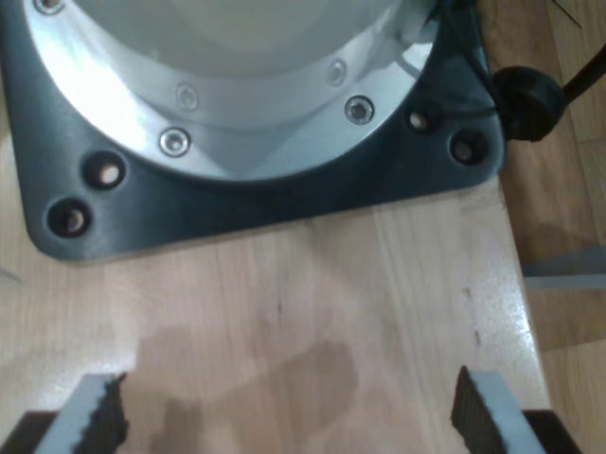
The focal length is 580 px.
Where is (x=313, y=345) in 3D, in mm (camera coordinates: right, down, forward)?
(3, 36, 181)

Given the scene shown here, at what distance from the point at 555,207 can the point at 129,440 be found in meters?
0.99

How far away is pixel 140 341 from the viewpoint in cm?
17.6

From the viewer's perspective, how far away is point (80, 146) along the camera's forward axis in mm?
172

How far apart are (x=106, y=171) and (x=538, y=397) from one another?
153 millimetres

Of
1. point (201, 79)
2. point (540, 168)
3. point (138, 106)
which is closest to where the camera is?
point (201, 79)

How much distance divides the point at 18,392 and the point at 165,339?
4.5 centimetres

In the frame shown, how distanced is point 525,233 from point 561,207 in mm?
80

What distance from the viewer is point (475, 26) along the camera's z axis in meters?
0.19

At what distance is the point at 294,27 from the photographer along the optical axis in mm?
85

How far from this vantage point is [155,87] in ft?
0.38

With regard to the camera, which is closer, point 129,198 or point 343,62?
point 343,62

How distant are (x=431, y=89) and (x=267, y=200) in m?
0.06

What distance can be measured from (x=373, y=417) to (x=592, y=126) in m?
1.02

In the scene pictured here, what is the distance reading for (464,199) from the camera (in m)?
0.19

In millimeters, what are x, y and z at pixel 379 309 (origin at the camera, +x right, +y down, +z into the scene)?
(24, 25, 184)

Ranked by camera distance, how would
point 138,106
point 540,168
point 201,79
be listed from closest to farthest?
point 201,79
point 138,106
point 540,168

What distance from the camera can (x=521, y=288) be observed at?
0.19 meters

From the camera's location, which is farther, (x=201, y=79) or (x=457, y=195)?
(x=457, y=195)

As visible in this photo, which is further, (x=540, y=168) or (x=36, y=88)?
(x=540, y=168)

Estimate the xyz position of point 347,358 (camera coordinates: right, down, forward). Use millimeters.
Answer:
(14, 40, 182)

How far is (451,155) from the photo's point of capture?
0.19 m

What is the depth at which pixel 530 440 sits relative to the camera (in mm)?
100
